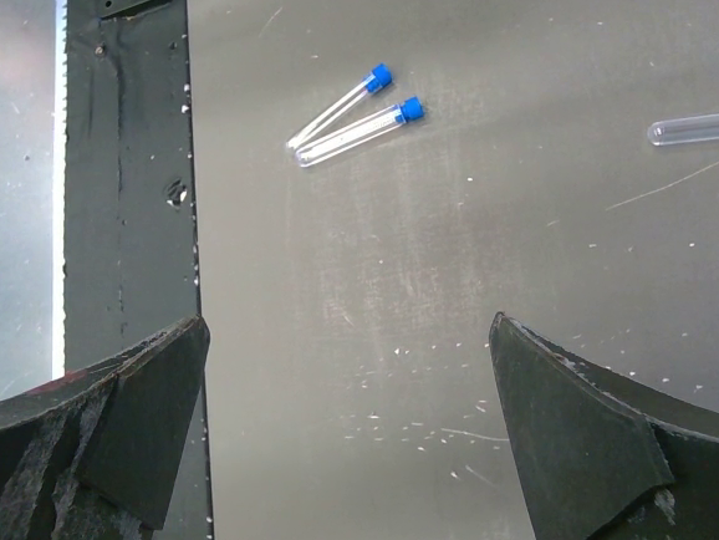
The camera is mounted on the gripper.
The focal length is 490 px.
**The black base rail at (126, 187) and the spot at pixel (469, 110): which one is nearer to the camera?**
The spot at pixel (469, 110)

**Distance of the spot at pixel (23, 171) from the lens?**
39.8 centimeters

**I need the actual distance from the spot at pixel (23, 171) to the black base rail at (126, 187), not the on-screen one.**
10.9 centimeters

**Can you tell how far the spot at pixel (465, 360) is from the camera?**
27.8 centimeters

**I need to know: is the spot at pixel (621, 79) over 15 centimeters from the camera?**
Yes

